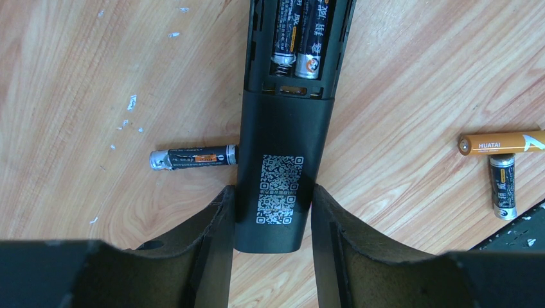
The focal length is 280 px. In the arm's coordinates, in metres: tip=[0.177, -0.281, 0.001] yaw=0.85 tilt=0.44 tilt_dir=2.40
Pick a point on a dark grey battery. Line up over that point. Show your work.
Dark grey battery: pixel (502, 162)
Going straight down, the gripper lands at: (274, 189)
Offset right in the picture ≈ 0.114 m
Offset up in the picture ≈ 0.020 m
Picture right, in the arm's axes = (cos(yaw), sin(yaw)) = (cos(0.85), sin(0.85)) = (0.660, 0.751)
Picture up, in the arm's axes = (-sin(yaw), cos(yaw)) = (-0.751, 0.660)
Move = offset right × picture right + offset up × picture up = 0.114 × (0.660, 0.751) + 0.020 × (-0.751, 0.660) = (0.060, 0.099) m
Goal = tip + move = (0.177, -0.281) + (0.060, 0.099) = (0.237, -0.182) m
Length of the move = √(0.060² + 0.099²) = 0.116 m
Already lined up (within 0.02 m)? 0.116 ≥ 0.02, so no
